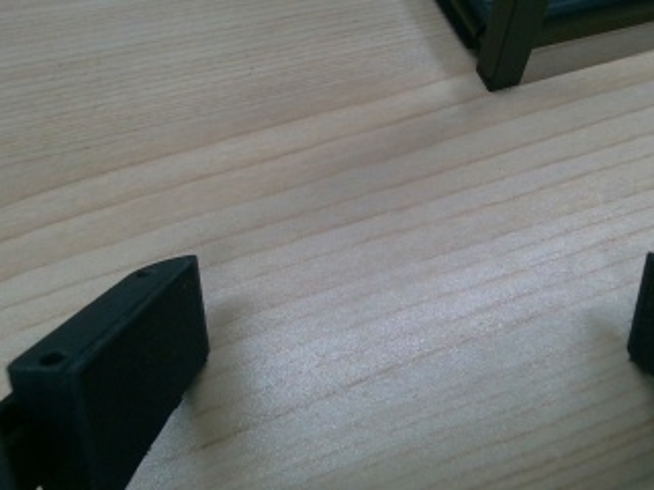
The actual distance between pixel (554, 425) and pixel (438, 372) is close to 2 cm.
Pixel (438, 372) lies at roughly 7 cm from the camera.
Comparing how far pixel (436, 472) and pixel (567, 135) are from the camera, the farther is pixel (567, 135).
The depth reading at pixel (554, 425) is 7 cm.
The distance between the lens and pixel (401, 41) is 11 cm.
